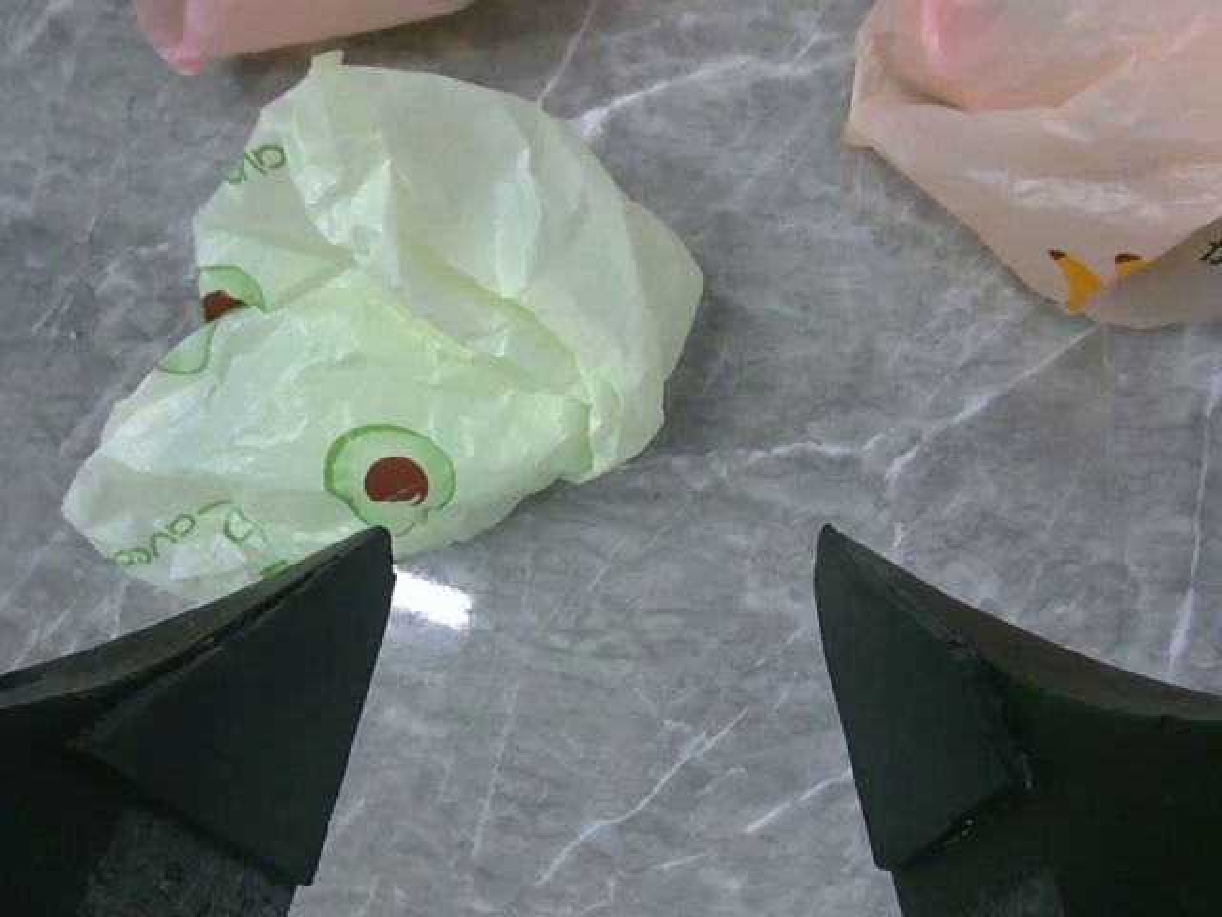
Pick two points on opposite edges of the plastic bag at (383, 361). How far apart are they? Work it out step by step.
True size ≈ 16.3 cm
Edges: (199, 276), (609, 467)
Size in pixels = √((609 − 199)² + (467 − 276)²) = 452 px
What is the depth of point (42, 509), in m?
0.380
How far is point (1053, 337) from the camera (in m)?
0.339
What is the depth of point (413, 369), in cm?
26.3
